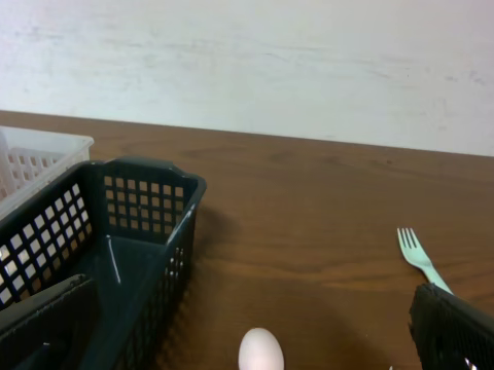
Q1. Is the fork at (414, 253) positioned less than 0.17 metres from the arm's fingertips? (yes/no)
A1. no

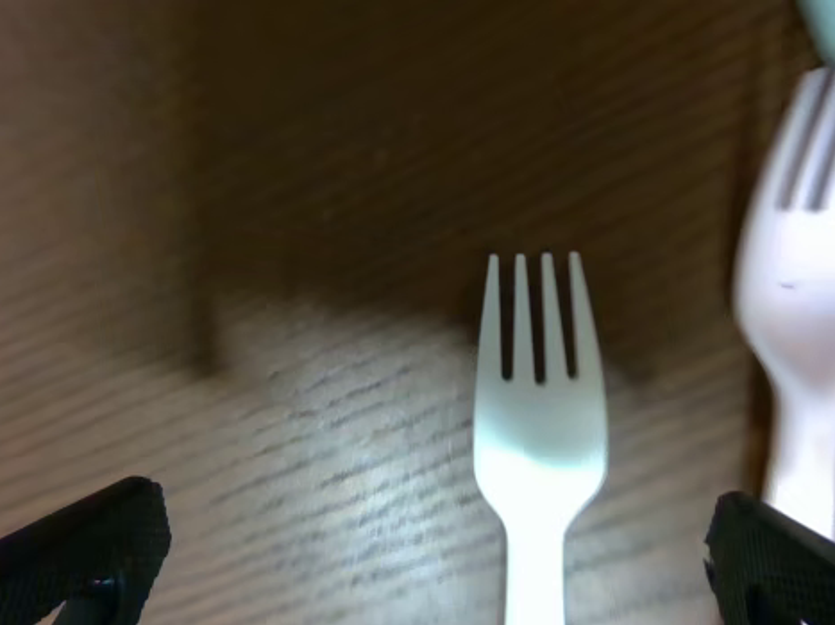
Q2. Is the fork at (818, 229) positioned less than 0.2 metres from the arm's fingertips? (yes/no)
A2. yes

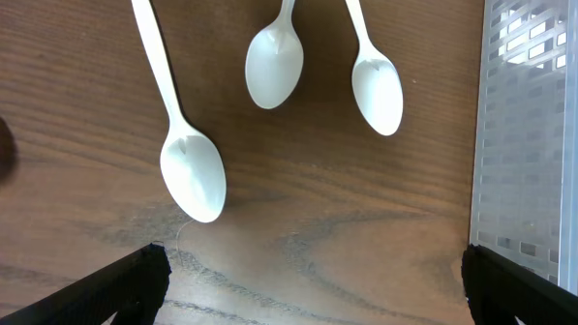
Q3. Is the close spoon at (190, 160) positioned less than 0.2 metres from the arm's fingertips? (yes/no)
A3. yes

